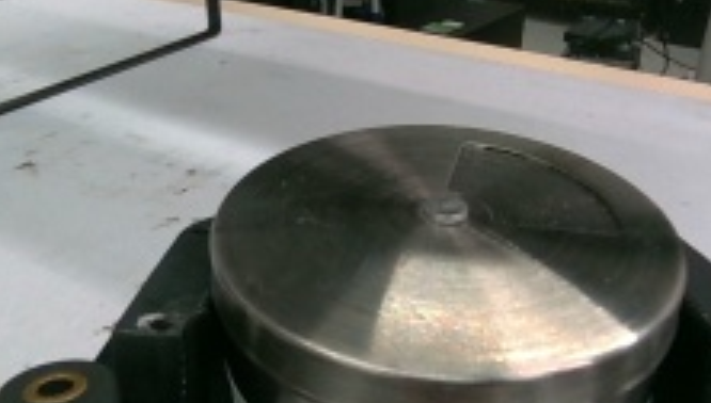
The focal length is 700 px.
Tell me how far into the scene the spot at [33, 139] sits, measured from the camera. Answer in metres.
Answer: 0.336
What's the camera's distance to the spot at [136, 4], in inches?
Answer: 22.0
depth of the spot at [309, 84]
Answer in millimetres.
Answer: 398
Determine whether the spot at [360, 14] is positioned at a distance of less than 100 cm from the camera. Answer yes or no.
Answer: no
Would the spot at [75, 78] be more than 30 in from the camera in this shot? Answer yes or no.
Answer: no
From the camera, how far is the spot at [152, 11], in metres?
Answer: 0.540
